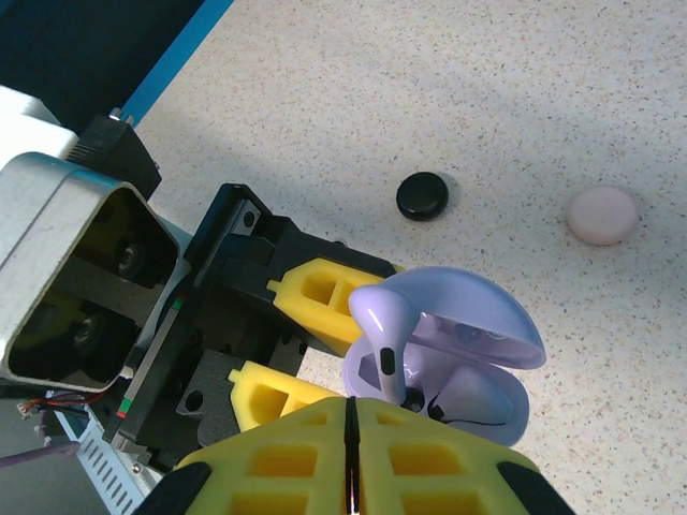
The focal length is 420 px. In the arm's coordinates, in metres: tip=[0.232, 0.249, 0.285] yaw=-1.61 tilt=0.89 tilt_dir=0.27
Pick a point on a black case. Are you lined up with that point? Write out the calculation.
Black case: at (422, 196)
Where the gripper would land, going straight down: (470, 423)
Error right in the image ≈ -0.021 m
Error up in the image ≈ 0.196 m
Image right, in the arm's axes = (cos(yaw), sin(yaw)) = (cos(-1.61), sin(-1.61)) = (-0.039, -0.999)
Image up, in the arm's axes = (-sin(yaw), cos(yaw)) = (0.999, -0.039)
Move = error right × image right + error up × image up = -0.021 × (-0.039, -0.999) + 0.196 × (0.999, -0.039) = (0.197, 0.013) m
Goal = tip + move = (0.232, 0.249) + (0.197, 0.013) = (0.429, 0.262) m
Length of the move = √(0.197² + 0.013²) = 0.197 m
Lined up (within 0.02 m)? 0.197 ≥ 0.02, so no
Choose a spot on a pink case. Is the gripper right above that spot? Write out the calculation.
Pink case: at (602, 215)
Where the gripper would land, going straight down: (470, 423)
Error right in the image ≈ 0.119 m
Error up in the image ≈ 0.152 m
Image right, in the arm's axes = (cos(yaw), sin(yaw)) = (cos(-1.61), sin(-1.61)) = (-0.039, -0.999)
Image up, in the arm's axes = (-sin(yaw), cos(yaw)) = (0.999, -0.039)
Move = error right × image right + error up × image up = 0.119 × (-0.039, -0.999) + 0.152 × (0.999, -0.039) = (0.147, -0.125) m
Goal = tip + move = (0.232, 0.249) + (0.147, -0.125) = (0.379, 0.124) m
Length of the move = √(0.147² + (-0.125)²) = 0.193 m
Lined up (within 0.02 m)? 0.193 ≥ 0.02, so no
